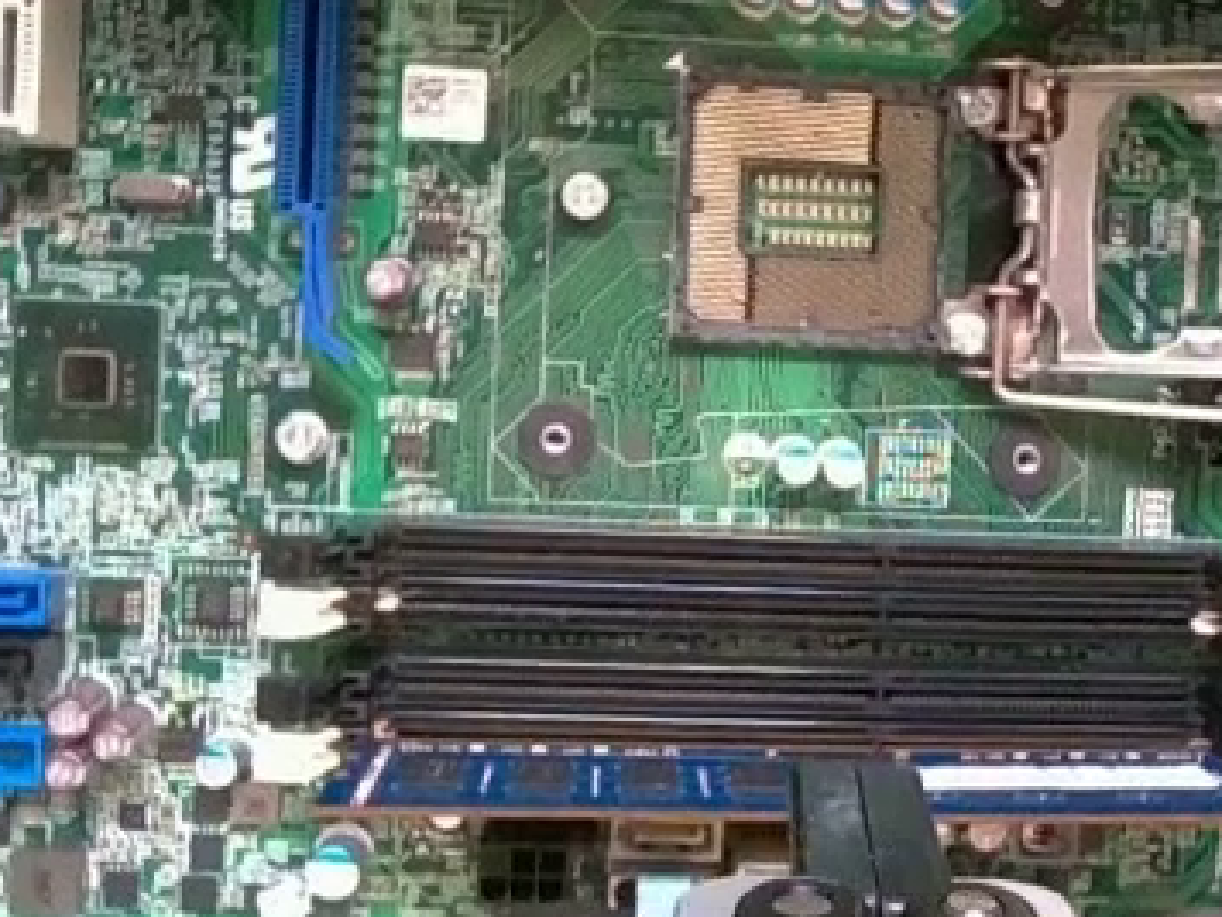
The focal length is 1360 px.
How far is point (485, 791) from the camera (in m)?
0.191
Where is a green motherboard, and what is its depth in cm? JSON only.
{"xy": [520, 269], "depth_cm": 21.1}
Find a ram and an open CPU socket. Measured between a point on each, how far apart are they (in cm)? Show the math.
Ram: at (554, 777), depth ~ 19.6 cm
Open CPU socket: at (822, 211), depth ~ 21.3 cm
Gap across the image ~ 9.3 cm
Depth gap = 21.3 - 19.6 = 1.7 cm
Distance = sqrt(gap across the image**2 + depth gap**2) = sqrt(9.3**2 + 1.7**2) = 9.5 cm
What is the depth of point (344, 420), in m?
0.209
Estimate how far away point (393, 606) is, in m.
0.205
